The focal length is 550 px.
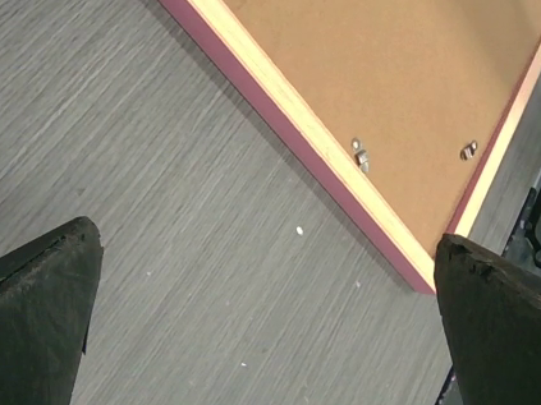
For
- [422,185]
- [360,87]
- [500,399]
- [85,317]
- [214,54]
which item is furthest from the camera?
[422,185]

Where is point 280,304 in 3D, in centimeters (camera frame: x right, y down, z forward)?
(0.6, 5.8, 31.9)

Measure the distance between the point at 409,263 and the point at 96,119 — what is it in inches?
8.79

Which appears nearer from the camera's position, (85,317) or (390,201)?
(85,317)

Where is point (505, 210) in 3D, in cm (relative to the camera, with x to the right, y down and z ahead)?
(20.3, 0.6, 47.1)

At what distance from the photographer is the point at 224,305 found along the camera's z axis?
0.29 m

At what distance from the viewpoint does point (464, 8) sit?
0.41m

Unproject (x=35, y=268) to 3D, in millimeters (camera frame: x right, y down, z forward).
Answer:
(-46, 13, 111)

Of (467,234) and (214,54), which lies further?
(467,234)

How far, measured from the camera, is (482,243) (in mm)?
450

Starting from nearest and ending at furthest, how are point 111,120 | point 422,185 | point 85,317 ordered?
point 85,317
point 111,120
point 422,185

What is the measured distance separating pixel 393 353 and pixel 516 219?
0.19m

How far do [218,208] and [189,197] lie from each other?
1.8cm

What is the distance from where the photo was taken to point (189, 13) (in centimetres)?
26.0

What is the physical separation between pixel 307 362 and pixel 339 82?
0.17 meters

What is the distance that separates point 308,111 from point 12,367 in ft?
0.77

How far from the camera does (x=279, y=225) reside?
317mm

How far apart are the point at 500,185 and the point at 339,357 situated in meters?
0.22

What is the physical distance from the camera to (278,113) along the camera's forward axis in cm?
29.8

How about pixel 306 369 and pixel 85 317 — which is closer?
pixel 85 317

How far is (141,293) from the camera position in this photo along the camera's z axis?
26.6 centimetres

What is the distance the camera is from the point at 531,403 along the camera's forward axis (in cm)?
9.5

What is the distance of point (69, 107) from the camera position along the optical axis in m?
0.24
